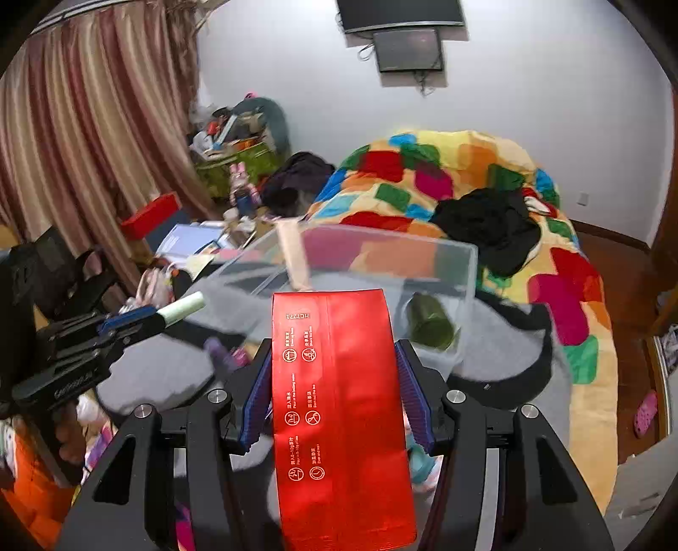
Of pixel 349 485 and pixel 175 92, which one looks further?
pixel 175 92

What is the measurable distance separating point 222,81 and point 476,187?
209.5 cm

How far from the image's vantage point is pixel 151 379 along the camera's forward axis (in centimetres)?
24.3

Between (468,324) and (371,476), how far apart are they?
0.136 meters

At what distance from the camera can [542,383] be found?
18.1cm

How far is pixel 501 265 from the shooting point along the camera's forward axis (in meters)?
0.509

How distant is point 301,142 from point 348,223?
4.967 ft

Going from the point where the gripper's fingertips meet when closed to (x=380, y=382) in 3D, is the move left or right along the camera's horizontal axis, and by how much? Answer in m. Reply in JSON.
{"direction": "right", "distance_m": 0.018}

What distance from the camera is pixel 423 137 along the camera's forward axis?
78.2 centimetres

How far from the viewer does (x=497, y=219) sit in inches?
22.60

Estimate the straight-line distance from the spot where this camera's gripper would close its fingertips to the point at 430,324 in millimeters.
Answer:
133

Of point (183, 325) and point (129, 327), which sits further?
point (183, 325)

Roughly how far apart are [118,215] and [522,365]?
208.3 cm

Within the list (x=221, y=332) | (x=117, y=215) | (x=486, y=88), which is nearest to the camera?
(x=221, y=332)

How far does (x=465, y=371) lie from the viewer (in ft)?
0.718

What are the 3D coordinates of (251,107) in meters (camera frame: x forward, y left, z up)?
(1.572, 0.610, 1.292)

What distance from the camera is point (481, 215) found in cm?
58.3

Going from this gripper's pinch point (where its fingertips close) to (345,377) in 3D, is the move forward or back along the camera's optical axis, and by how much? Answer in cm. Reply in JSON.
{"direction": "back", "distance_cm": 3.0}

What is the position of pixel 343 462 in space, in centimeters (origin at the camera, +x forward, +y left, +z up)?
(8.0, -0.4, -6.7)

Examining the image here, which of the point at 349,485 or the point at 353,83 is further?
the point at 353,83

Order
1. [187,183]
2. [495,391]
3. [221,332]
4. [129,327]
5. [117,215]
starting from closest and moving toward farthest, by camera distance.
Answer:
[129,327] → [495,391] → [221,332] → [117,215] → [187,183]

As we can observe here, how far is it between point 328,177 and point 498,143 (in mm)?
675

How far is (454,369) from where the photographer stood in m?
0.224

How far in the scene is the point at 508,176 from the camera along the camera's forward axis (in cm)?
66.6

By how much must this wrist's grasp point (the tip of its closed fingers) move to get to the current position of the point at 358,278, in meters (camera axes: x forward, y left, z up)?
(0.227, -0.033, 0.040)

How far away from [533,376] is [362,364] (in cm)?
21.4

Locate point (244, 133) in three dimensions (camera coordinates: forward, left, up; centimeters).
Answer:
(160.4, 64.5, 107.3)
